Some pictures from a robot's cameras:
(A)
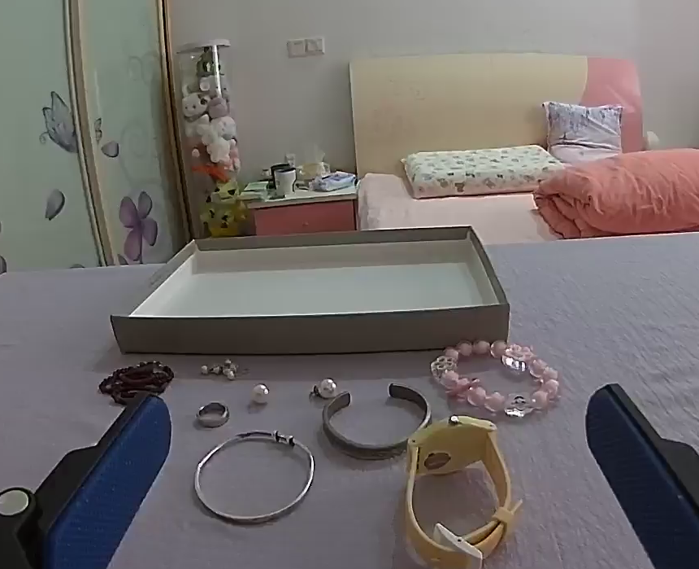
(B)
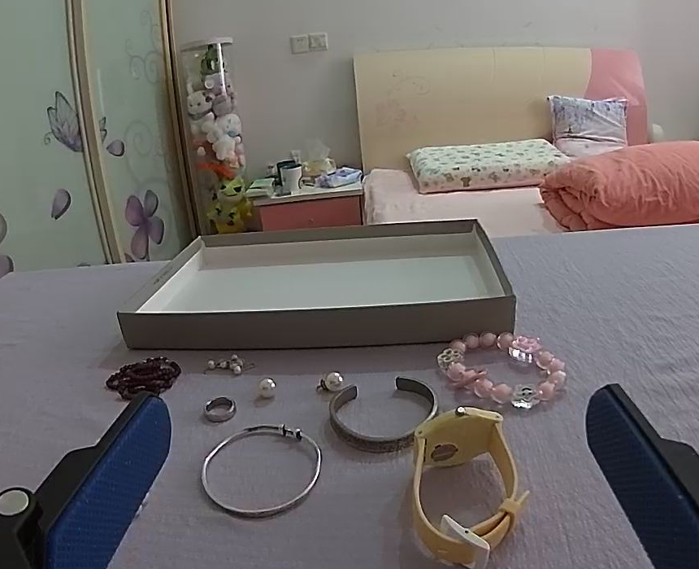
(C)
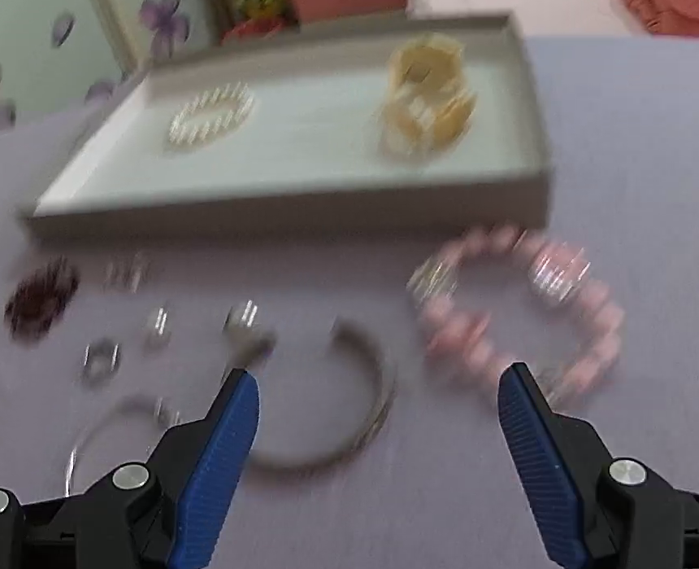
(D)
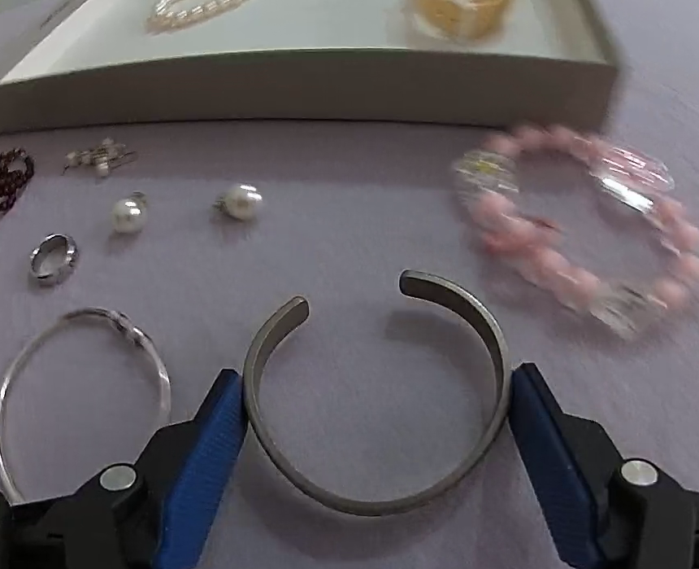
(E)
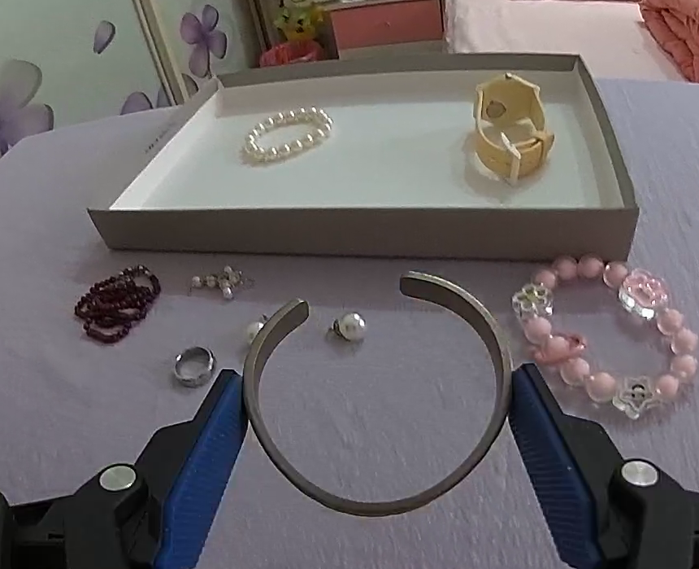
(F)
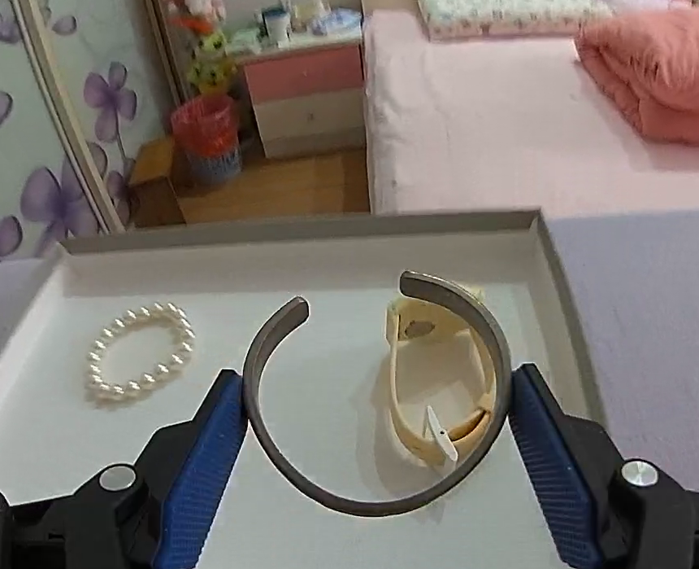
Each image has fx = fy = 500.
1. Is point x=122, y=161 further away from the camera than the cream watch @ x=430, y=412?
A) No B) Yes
B) Yes
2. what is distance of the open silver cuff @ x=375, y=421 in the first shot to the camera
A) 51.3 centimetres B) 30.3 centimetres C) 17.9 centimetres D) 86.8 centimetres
B) 30.3 centimetres
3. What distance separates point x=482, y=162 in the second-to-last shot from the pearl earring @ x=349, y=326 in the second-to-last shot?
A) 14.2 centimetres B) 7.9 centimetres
A) 14.2 centimetres
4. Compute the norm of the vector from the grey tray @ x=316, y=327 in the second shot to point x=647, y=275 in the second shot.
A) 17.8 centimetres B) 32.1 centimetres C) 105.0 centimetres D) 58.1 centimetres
B) 32.1 centimetres
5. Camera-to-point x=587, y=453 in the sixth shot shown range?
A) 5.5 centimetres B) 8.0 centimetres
B) 8.0 centimetres
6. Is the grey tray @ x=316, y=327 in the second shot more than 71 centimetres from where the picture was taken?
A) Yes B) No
B) No
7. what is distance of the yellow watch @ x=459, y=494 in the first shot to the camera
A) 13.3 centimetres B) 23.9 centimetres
B) 23.9 centimetres
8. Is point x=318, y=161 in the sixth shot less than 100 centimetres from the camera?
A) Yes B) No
B) No
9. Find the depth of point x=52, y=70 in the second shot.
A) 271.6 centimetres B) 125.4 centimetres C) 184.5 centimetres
B) 125.4 centimetres
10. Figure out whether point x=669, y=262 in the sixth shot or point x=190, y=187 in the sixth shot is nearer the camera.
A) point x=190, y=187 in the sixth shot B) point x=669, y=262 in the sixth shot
B) point x=669, y=262 in the sixth shot
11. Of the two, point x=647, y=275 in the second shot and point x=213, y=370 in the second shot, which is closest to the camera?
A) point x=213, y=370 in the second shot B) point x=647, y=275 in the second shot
A) point x=213, y=370 in the second shot
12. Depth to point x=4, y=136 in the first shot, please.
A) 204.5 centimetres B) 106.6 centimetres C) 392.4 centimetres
B) 106.6 centimetres
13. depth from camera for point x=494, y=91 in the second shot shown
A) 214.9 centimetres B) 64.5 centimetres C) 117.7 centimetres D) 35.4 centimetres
A) 214.9 centimetres
